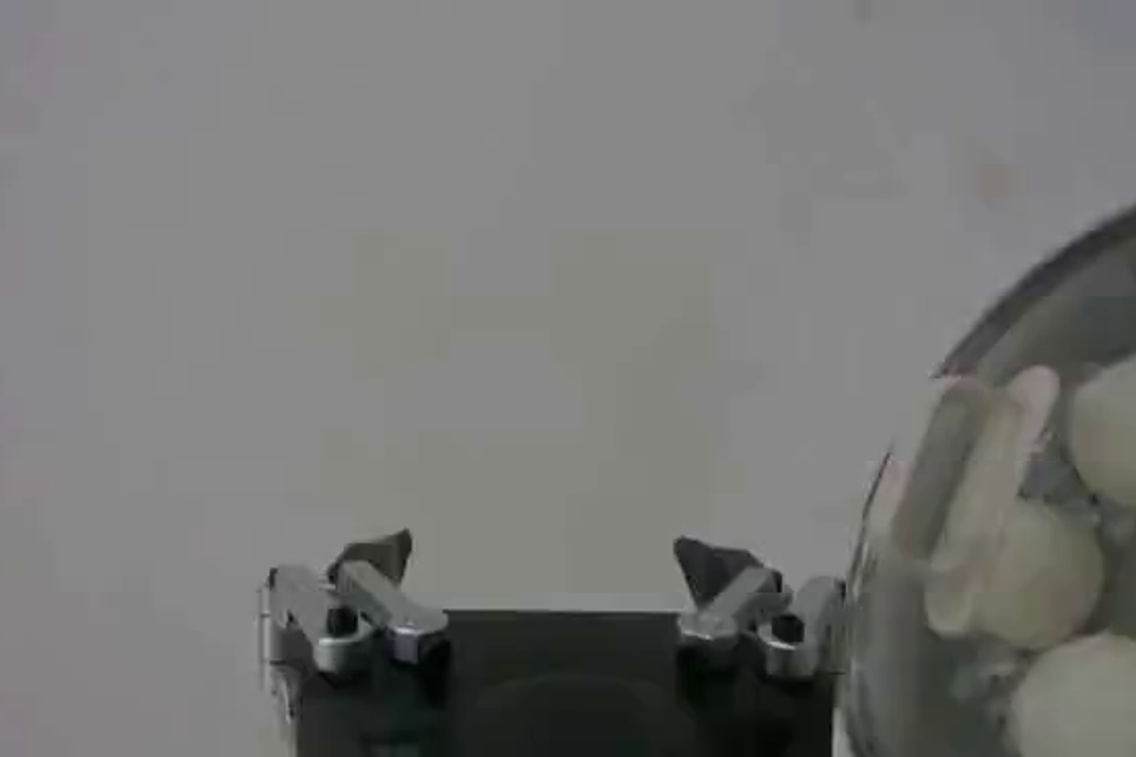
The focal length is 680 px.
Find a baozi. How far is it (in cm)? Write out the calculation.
Position in the image: (1126, 435)
Edges: (1120, 361), (1120, 505)
Apparent size = 505 - 361 = 144 px
Actual size: about 6.9 cm
Distance from the camera = focal length * actual size / apparent size = 680 * 6.9 / 144 = 32.6 cm
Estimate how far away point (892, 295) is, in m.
0.615
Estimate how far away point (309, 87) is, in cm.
63.1
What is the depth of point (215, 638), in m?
0.619
